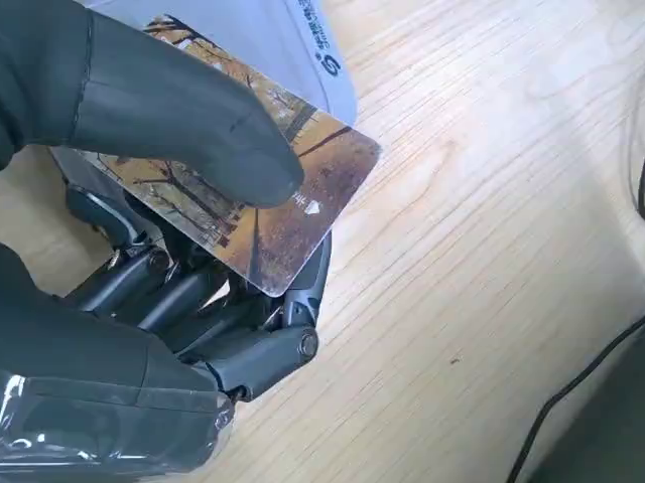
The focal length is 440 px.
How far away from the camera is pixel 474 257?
0.890 feet

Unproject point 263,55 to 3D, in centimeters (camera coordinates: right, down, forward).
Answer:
(-2.6, -8.2, 19.0)

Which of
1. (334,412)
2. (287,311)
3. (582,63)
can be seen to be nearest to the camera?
(287,311)

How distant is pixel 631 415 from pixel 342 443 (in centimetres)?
20.5

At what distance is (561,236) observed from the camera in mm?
315

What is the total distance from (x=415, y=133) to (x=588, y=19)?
0.180 m

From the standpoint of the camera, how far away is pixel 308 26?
199mm

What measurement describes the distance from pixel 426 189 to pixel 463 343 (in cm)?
9.7

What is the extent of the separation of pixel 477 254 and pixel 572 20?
0.180m

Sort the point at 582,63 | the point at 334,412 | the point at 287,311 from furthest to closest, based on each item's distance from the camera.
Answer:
the point at 582,63
the point at 334,412
the point at 287,311

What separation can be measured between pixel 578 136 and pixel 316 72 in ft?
0.710

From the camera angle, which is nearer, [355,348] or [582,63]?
[355,348]

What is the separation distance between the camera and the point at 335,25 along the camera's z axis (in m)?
0.214

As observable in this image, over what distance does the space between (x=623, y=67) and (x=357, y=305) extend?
286 millimetres

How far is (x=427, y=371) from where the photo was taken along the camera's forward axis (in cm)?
25.6

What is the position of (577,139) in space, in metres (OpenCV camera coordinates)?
(0.178, -0.072, 0.319)

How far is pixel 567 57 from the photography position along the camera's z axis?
1.015 feet

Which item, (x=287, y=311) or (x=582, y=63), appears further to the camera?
(x=582, y=63)

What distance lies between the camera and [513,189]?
0.287 m

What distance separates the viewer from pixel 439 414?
0.263 m

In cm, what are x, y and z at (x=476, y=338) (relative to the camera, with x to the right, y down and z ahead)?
(9.4, 6.0, 27.6)

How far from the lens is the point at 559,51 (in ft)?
1.000

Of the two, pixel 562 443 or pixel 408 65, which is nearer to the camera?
pixel 408 65
